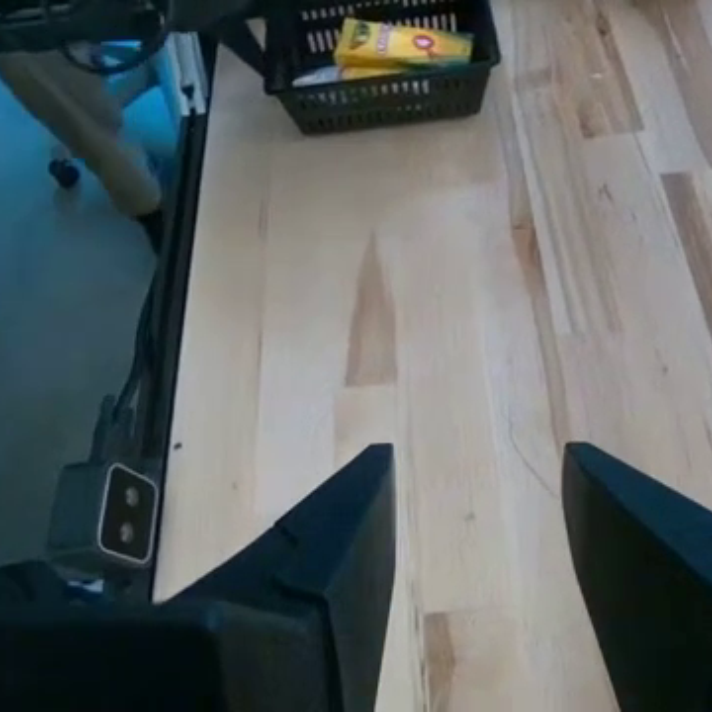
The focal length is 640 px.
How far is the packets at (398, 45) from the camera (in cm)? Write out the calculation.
Actual size ≈ 9.4 cm
Edges: (339, 42), (469, 49)
Size in pixels = sqrt((469 - 339)^2 + (49 - 42)^2) = 130 px
Distance from the camera = focal length * actual size / size in pixels = 640 * 9.4 / 130 = 46.3 cm
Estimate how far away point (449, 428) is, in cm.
35.8
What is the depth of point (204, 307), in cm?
40.8
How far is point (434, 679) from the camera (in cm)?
30.0
